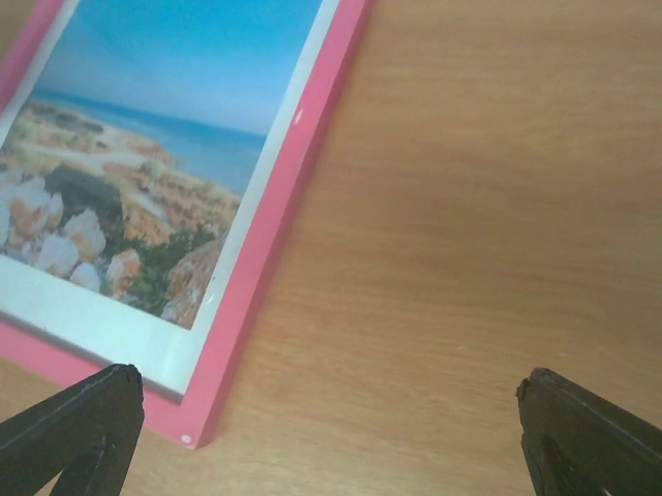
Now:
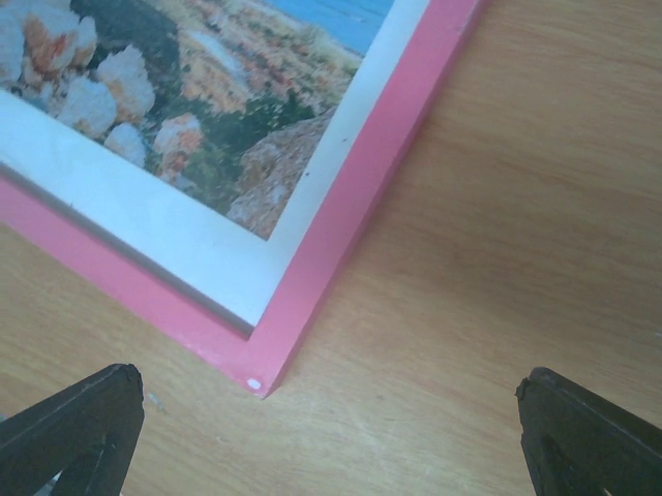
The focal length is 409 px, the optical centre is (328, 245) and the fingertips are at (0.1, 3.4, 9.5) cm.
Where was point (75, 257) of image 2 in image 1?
[47, 367]
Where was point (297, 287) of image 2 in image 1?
[211, 359]
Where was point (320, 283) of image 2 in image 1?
[227, 353]
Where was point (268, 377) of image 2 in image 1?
[196, 432]
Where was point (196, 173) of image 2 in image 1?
[137, 290]
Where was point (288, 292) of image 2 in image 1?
[205, 365]
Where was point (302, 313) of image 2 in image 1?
[217, 378]
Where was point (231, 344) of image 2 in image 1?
[168, 411]
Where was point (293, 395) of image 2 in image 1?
[220, 446]
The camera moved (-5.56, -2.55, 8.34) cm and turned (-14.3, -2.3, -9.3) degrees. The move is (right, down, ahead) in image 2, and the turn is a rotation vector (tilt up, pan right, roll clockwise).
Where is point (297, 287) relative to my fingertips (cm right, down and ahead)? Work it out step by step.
In image 1: (211, 359)
Lens distortion: small
Without the rotation = (211, 359) rotated by (14.3, 2.3, 9.3) degrees = (224, 236)
Shift in x = 224 - 297 = -73 px
Pixels from centre = 224 - 328 = -104 px
Depth = (focal length × move right - pixels from centre × move ahead) / shift = (409 × (-5.56) - (-104) × 8.34) / (-73) = (-2274.04 - (-867.36)) / (-73) = -1406.68 / (-73) = 19.3 cm
Right of the camera = (x - centre x) × depth / focal length = (297 - 328) × 19.3 / 409 = -1.5 cm
Down from the camera = (y - centre y) × depth / focal length = (287 - 245) × 19.3 / 409 = 2.0 cm
Offset = (right, down, depth) - fingertips = (-1.5, 2.0, 19.3) - (0.1, 3.4, 9.5) = (-1.6, -1.4, 9.8) cm
Between the fingers? no
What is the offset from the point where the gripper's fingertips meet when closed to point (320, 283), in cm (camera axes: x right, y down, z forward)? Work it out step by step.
In image 1: (227, 353)
Lens distortion: small
Without the rotation = (227, 353) rotated by (14.3, 2.3, 9.3) degrees = (240, 233)
Shift in x = 240 - 320 = -80 px
Pixels from centre = 240 - 328 = -88 px
Depth = (focal length × move right - pixels from centre × move ahead) / shift = (409 × (-5.56) - (-88) × 8.34) / (-80) = (-2274.04 - (-733.92)) / (-80) = -1540.12 / (-80) = 19.3 cm
Right of the camera = (x - centre x) × depth / focal length = (320 - 328) × 19.3 / 409 = -0.4 cm
Down from the camera = (y - centre y) × depth / focal length = (283 - 245) × 19.3 / 409 = 1.8 cm
Offset = (right, down, depth) - fingertips = (-0.4, 1.8, 19.3) - (0.1, 3.4, 9.5) = (-0.5, -1.6, 9.8) cm
Between the fingers? no
